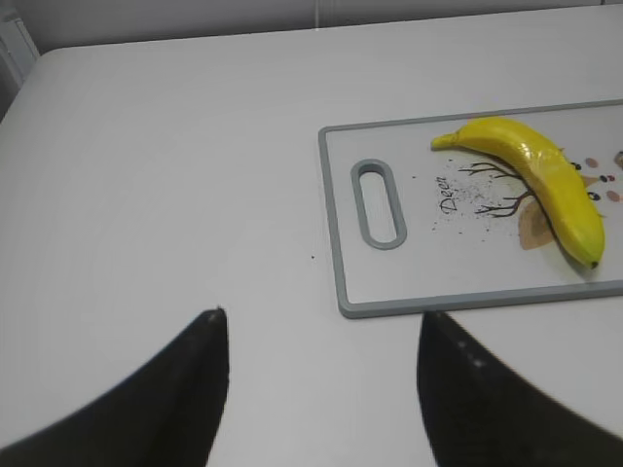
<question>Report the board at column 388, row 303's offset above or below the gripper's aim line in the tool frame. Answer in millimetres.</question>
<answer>122 millimeters down</answer>
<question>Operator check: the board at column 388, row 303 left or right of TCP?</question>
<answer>Right</answer>
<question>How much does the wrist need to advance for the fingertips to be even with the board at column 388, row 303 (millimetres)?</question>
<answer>231 millimeters</answer>
